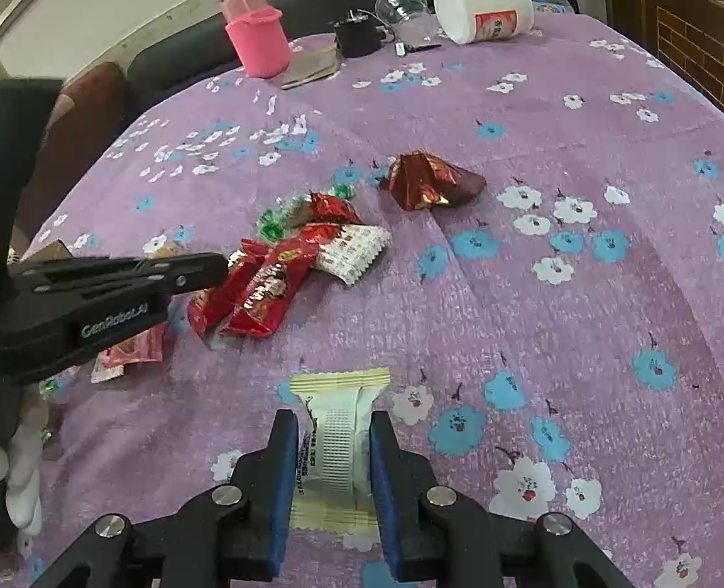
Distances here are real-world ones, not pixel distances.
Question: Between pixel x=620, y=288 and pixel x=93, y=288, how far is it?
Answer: Roughly 23.6 cm.

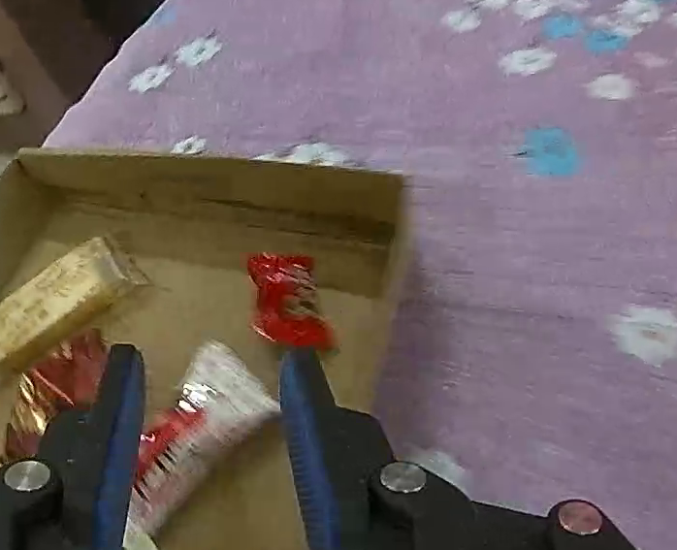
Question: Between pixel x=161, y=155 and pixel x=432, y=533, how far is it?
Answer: Roughly 20.7 cm.

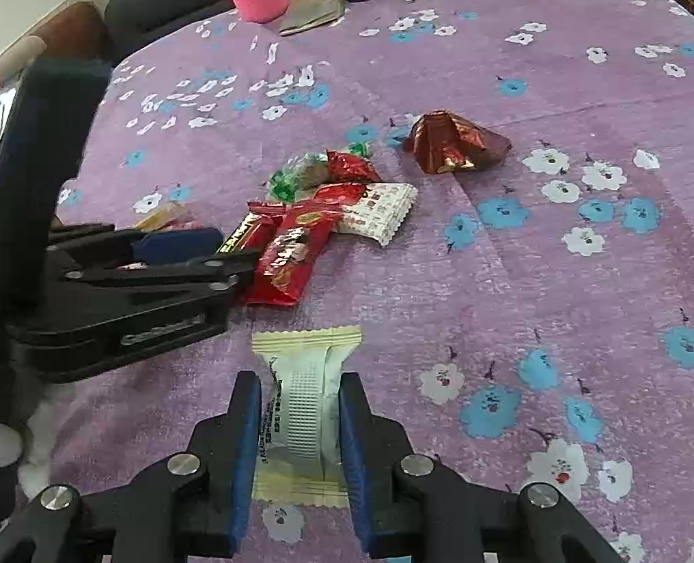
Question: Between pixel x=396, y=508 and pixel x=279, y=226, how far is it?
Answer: Roughly 17.1 cm.

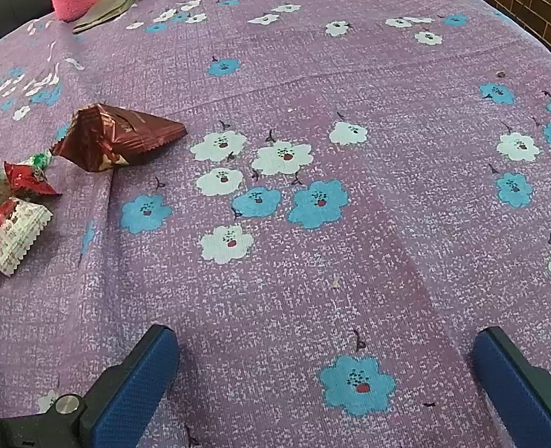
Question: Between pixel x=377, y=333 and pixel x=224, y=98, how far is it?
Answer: Roughly 15.9 cm.

